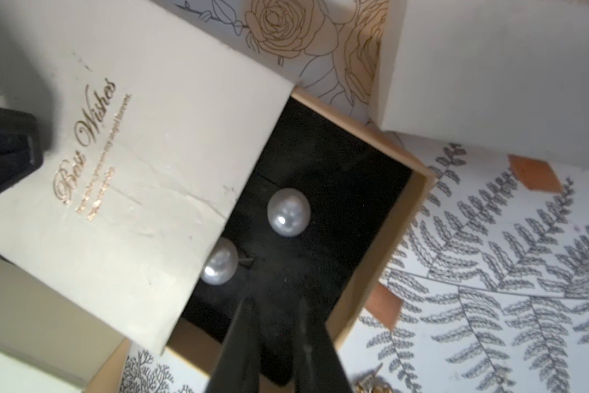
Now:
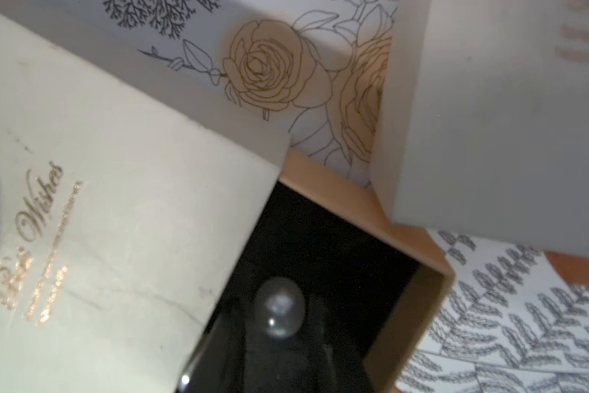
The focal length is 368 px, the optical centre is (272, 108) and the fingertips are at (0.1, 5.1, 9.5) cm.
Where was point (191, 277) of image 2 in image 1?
[216, 177]
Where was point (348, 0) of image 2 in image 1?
out of view
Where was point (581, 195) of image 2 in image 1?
[539, 109]
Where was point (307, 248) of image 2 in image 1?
[314, 167]
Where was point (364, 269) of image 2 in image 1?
[362, 184]
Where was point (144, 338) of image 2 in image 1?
[176, 229]
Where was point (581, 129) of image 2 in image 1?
[538, 53]
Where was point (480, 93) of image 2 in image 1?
[457, 21]
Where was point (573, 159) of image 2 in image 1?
[532, 78]
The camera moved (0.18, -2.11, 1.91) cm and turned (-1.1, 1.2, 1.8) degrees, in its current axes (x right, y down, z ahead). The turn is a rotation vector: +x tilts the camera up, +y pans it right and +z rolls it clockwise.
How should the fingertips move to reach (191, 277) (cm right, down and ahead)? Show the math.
Same point in image 1: (216, 177)
Lens distortion: small
Without the rotation = (216, 177) rotated by (1.1, -1.2, -1.8) degrees = (210, 172)
Disparity in y = 172 - 277 = -105 px
Pixels from centre = 172 - 108 = 64 px
Depth = (focal length · move down - pixels from centre · move ahead) / disparity = (368 · (-2.11) - 64 · 1.91) / (-105) = (-776.48 - 122.24) / (-105) = -898.72 / (-105) = 8.6 cm
Right of the camera ≈ -1.9 cm
Down from the camera ≈ 3.7 cm
From the fingertips = (right, down, depth) - fingertips = (-1.9, 3.7, 8.6) - (0.1, 5.1, 9.5) = (-2.0, -1.4, -0.9) cm
If I closed now, would that point be between the fingertips? maybe
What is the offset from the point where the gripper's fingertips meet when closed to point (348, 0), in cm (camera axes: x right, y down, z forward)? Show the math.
Same point in image 1: out of view, so can't triangulate
Depth by eye ≈ 11.0 cm
Right of the camera ≈ 2.3 cm
Down from the camera ≈ -3.0 cm
From the fingertips = (right, down, depth) - fingertips = (2.3, -3.0, 11.0) - (0.1, 5.1, 9.5) = (2.2, -8.1, 1.5) cm
If I closed now, would that point be between the fingertips? no
